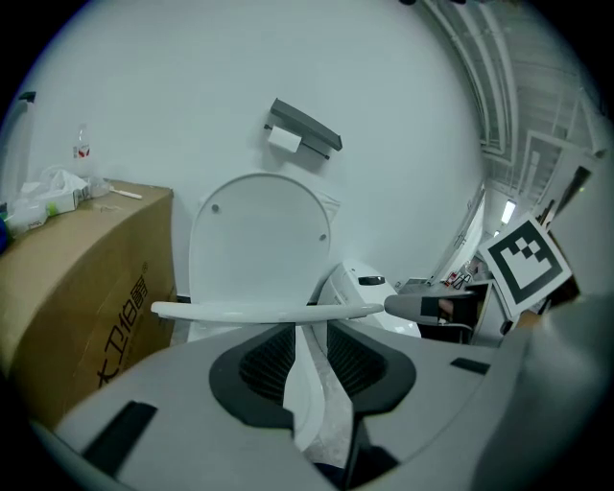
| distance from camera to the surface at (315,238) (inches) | 15.3 |
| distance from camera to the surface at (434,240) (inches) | 54.1 |
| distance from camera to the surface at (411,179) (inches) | 30.7 |
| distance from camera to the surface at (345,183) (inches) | 25.9 |
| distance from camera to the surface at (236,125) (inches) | 15.2 |
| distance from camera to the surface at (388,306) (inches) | 5.6 |
